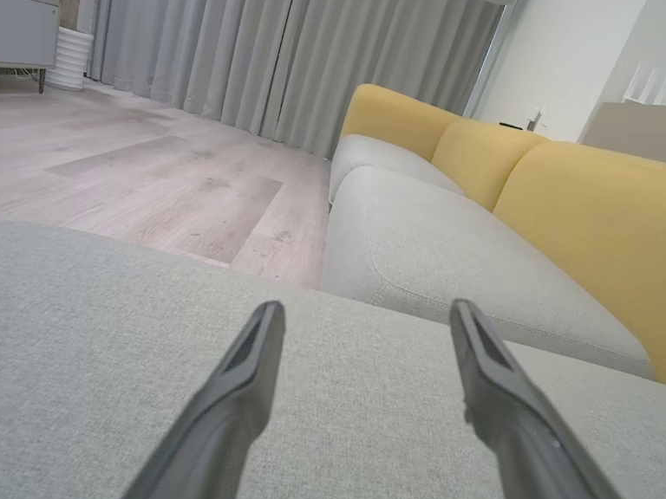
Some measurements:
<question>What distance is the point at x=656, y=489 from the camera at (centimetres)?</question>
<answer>I'd estimate 27.2 cm.</answer>
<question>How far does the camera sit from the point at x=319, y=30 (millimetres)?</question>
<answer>3387 mm from the camera.</answer>
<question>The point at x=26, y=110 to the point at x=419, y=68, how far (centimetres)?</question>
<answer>Best guess: 266.1 cm.</answer>
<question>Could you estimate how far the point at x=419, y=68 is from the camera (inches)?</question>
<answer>Roughly 136.5 in.</answer>
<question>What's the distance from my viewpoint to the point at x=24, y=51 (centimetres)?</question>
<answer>Close to 227.7 cm.</answer>
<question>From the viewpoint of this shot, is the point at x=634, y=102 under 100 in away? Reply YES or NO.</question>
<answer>YES</answer>
